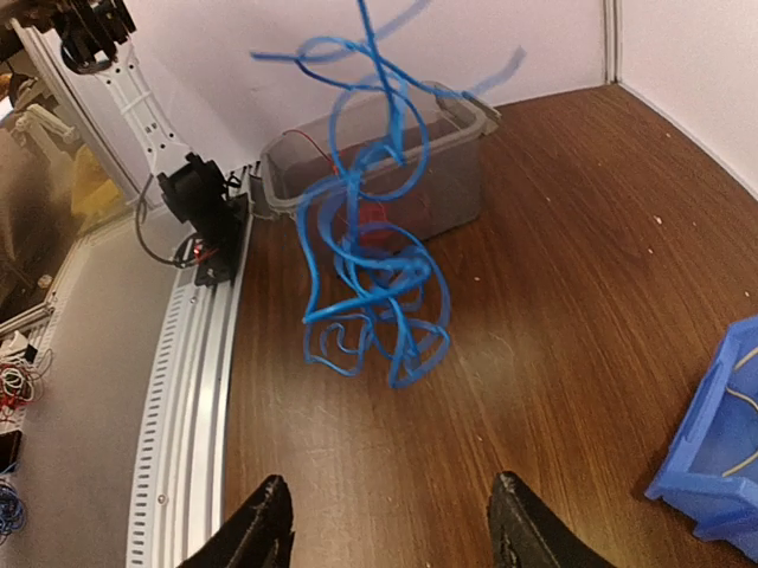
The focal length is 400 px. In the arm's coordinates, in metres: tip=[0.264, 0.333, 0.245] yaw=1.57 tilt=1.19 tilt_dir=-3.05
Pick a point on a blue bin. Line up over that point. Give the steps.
Blue bin: pixel (717, 434)
Spot straight below the gripper: (459, 556)
Error right in the picture ≈ 0.228 m
Error up in the picture ≈ 0.046 m
Picture right, in the arm's axes = (cos(yaw), sin(yaw)) = (cos(1.57), sin(1.57)) = (0.001, 1.000)
Picture up, in the arm's axes = (-sin(yaw), cos(yaw)) = (-1.000, 0.001)
Move = error right × picture right + error up × picture up = 0.228 × (0.001, 1.000) + 0.046 × (-1.000, 0.001) = (-0.046, 0.228) m
Target = tip + move = (0.264, 0.333) + (-0.046, 0.228) = (0.218, 0.561) m
Distance to move = √((-0.046)² + 0.228²) = 0.233 m
Already lined up (within 0.02 m)? 0.233 ≥ 0.02, so no
